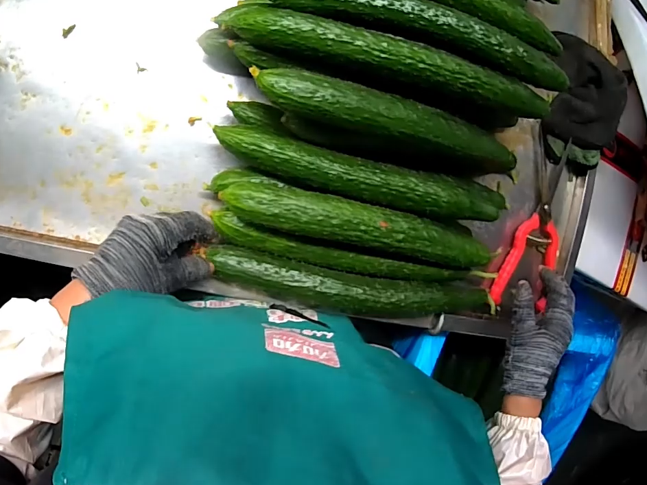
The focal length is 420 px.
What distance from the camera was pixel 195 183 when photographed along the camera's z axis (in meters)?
0.38

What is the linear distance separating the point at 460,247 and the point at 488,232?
3.78 inches

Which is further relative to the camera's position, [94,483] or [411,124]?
[411,124]

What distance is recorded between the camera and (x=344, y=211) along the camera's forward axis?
0.35 metres

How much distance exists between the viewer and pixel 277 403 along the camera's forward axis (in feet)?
0.63

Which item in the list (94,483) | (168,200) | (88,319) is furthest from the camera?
(168,200)

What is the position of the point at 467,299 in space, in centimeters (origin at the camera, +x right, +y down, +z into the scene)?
(15.6, 5.8, 43.2)

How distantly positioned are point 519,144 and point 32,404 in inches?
21.75

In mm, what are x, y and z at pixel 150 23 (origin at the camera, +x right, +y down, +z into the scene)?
(-154, -214, 340)

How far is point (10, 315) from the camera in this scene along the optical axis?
25.9 cm

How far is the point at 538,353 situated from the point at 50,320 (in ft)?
1.45

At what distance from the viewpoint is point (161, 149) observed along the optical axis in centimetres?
36.8

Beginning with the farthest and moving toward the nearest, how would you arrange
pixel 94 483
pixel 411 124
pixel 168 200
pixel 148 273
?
pixel 168 200, pixel 411 124, pixel 148 273, pixel 94 483

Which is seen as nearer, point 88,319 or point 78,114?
point 88,319

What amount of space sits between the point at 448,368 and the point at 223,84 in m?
0.58

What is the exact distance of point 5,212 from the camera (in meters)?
0.34

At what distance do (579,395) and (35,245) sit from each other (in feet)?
2.88

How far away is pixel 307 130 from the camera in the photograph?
0.34m

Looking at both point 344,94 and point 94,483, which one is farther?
point 344,94

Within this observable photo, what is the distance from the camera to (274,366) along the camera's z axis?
20.5 centimetres

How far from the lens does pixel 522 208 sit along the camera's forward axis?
1.592ft

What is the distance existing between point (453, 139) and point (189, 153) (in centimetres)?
24.0

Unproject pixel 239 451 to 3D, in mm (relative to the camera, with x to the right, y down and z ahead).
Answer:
(-33, 92, 167)
